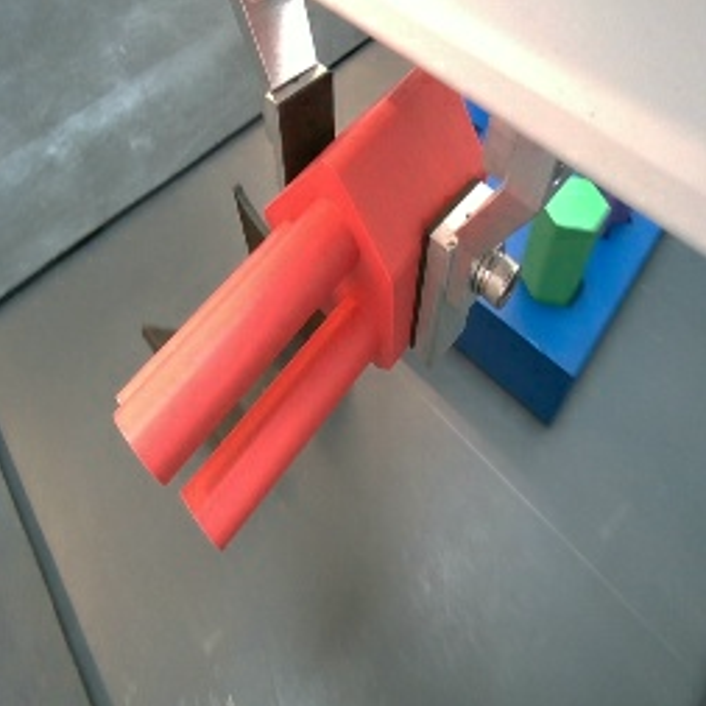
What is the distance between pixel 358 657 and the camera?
25.3cm

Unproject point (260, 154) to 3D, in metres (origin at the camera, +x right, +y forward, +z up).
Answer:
(-0.101, 0.472, 0.162)

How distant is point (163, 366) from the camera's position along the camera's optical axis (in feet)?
0.33

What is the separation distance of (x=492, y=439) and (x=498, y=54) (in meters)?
0.26

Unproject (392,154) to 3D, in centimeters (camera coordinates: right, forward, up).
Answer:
(1.1, 11.9, 4.1)

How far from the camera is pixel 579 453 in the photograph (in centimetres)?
30.1

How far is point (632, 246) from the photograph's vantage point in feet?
1.03

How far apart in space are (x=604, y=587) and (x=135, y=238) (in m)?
0.45

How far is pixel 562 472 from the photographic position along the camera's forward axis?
0.29 metres

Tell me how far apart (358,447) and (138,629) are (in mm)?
164

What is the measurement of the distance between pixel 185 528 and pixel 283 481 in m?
0.07

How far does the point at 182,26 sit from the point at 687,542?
56.0cm

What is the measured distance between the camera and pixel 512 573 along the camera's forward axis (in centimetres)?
26.9

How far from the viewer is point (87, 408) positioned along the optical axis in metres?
0.34

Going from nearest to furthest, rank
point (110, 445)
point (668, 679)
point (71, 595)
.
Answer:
point (668, 679) < point (71, 595) < point (110, 445)

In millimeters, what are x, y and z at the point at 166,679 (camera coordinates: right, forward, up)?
(-110, 253, -144)

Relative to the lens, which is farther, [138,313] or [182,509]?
[138,313]

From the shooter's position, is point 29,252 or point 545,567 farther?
point 29,252

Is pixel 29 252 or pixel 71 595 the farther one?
pixel 29 252

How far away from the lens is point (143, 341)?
366mm

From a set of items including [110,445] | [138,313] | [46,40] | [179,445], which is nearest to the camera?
[179,445]

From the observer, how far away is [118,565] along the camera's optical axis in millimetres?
284

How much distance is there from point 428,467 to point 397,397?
0.05 meters
